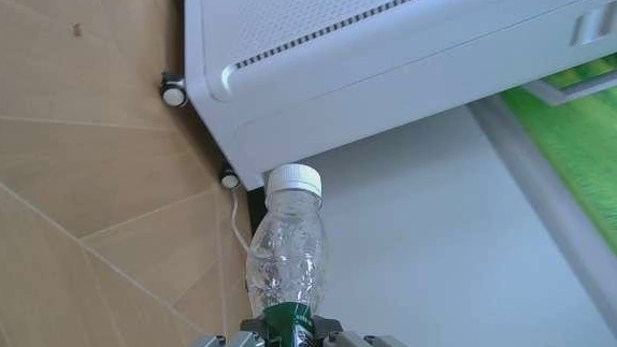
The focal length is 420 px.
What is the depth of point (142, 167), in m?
0.680
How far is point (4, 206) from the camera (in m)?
0.385
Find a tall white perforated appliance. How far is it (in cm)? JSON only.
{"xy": [307, 62], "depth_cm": 79.6}
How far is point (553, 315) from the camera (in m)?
0.834
